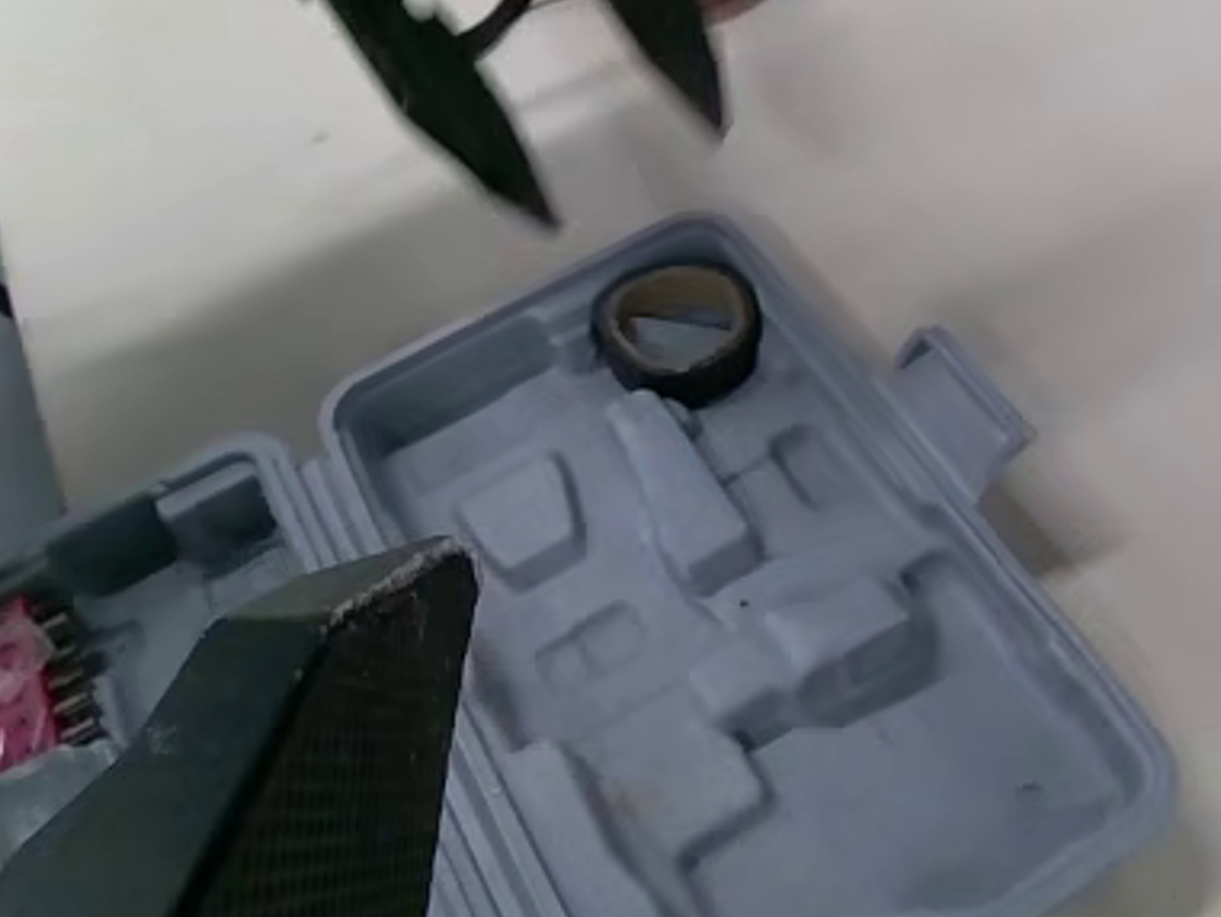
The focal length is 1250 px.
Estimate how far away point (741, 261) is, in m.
0.337
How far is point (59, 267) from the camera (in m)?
0.395
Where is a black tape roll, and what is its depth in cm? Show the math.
Pixel: (674, 293)
Endpoints: (594, 335), (757, 335)
Apparent size = 757 - 594 = 163 px
Actual size ~ 4.3 cm
Depth = focal length * actual size / apparent size = 1250 * 4.3 / 163 = 33.0 cm
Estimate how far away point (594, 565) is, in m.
0.302
